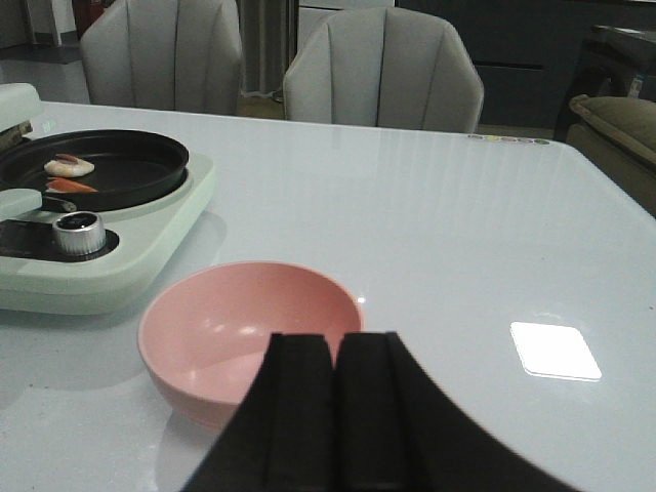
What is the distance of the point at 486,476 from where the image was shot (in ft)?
0.216

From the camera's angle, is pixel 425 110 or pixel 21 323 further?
pixel 425 110

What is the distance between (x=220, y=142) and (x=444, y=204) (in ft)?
1.154

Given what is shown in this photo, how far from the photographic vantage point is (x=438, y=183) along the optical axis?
26.57 inches

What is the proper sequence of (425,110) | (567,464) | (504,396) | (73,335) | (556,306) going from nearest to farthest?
(567,464) < (504,396) < (73,335) < (556,306) < (425,110)

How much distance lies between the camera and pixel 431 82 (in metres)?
1.256

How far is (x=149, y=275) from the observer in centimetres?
37.6

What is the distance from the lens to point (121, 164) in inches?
20.74

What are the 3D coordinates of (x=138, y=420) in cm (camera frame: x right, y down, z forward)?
(-11.4, 11.4, 31.0)

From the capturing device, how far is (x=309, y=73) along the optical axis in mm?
1230

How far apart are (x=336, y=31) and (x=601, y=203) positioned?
0.831m

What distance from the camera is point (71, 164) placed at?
491mm

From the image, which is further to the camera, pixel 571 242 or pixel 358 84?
pixel 358 84

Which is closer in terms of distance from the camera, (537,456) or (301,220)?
(537,456)

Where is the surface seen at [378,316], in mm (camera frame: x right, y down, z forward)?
(44, 67, 414)

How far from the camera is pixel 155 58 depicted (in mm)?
1570

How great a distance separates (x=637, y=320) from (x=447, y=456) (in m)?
0.438

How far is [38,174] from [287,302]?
295 mm

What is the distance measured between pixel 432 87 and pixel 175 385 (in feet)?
3.744

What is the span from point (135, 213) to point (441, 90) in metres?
0.985

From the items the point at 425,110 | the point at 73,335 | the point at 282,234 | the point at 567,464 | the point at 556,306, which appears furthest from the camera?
the point at 425,110

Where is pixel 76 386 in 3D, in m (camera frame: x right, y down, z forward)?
(-0.162, 0.099, 0.330)

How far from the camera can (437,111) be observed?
1.248 m
